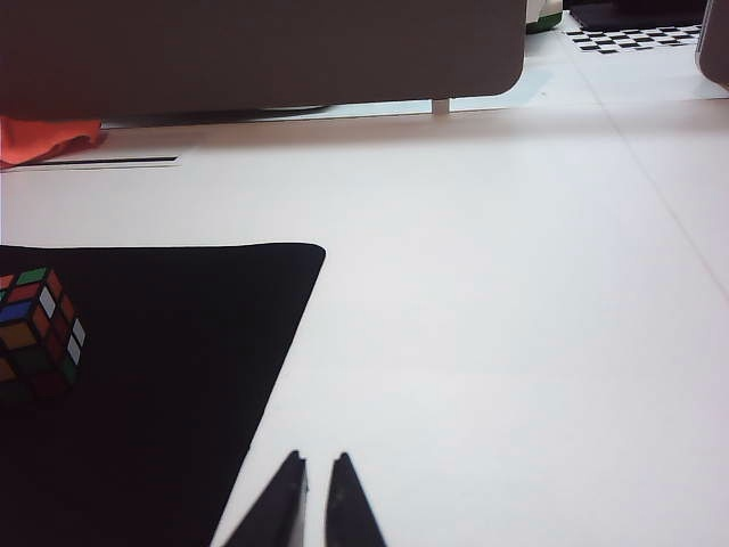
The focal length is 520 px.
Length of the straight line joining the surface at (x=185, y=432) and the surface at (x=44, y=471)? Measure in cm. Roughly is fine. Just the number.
7
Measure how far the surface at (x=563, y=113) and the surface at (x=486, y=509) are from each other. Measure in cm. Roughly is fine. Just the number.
55
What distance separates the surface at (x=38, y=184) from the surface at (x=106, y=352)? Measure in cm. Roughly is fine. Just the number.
39
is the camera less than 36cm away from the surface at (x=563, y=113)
nope
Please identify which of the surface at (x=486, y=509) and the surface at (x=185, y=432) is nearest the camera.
surface at (x=486, y=509)
